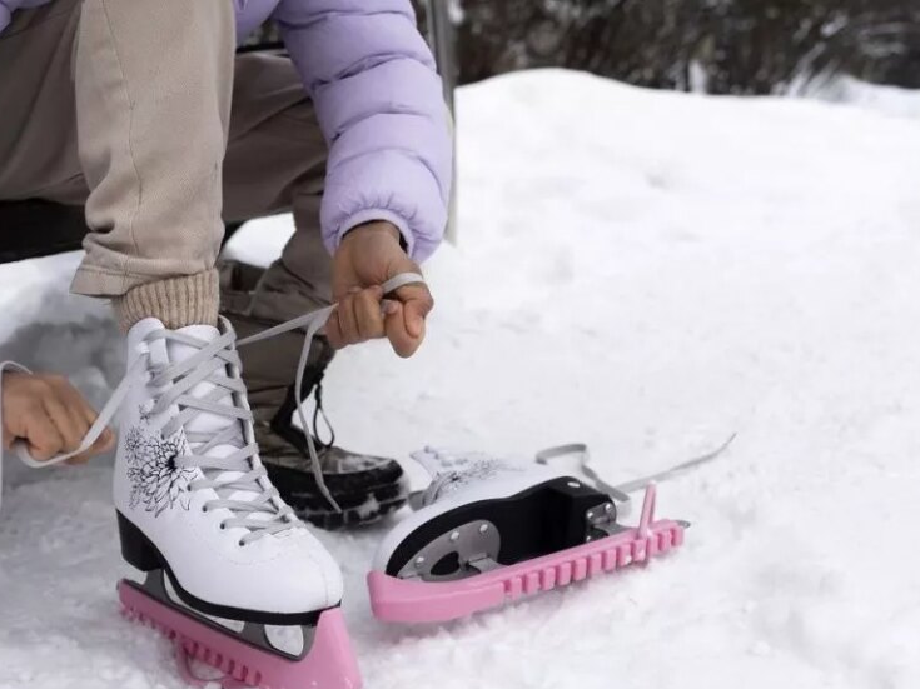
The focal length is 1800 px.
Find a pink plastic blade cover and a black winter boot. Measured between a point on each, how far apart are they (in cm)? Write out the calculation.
Pink plastic blade cover: at (521, 574), depth ~ 138.7 cm
Black winter boot: at (289, 445), depth ~ 171.6 cm
Gap across the image ~ 21.3 cm
Depth gap = 171.6 - 138.7 = 32.9 cm
Straight-line distance = sqrt(gap across the image**2 + depth gap**2) = sqrt(21.3**2 + 32.9**2) = 39.2 cm
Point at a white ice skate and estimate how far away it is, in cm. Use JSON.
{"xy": [207, 514], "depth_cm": 132.0}
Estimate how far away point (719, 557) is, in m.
1.478
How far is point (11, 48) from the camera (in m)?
1.516
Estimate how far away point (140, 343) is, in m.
1.336
